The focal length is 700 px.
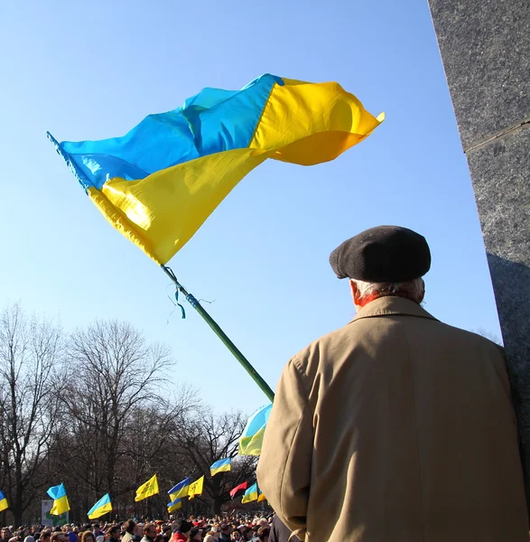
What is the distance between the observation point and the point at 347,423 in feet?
6.43

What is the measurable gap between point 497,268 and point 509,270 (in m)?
0.04

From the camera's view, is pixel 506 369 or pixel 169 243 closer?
pixel 506 369

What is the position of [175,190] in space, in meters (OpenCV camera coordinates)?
(-0.73, -0.66, 5.77)

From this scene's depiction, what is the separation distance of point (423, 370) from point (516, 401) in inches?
14.3

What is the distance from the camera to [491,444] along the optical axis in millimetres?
1973

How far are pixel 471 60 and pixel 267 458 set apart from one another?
159cm

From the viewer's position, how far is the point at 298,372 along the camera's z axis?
206cm

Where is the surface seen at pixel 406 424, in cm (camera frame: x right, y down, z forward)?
(39, 42, 194)

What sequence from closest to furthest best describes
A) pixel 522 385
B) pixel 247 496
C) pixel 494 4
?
pixel 522 385 → pixel 494 4 → pixel 247 496

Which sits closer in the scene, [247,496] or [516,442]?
[516,442]

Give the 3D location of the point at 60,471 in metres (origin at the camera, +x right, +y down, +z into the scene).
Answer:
(-11.77, 11.53, 40.38)

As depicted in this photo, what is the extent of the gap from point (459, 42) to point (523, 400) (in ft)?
4.35

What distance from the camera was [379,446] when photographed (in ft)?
6.29

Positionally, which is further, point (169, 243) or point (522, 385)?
point (169, 243)

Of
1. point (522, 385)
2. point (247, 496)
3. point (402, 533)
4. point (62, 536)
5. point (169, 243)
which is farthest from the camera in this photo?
point (247, 496)

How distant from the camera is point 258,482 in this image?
6.79 feet

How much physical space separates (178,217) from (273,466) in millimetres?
3734

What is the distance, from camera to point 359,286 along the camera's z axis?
236 cm

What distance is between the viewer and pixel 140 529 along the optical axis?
45.8ft

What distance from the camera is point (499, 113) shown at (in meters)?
2.43

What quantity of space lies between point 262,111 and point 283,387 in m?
5.04

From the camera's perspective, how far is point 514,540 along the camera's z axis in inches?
74.2
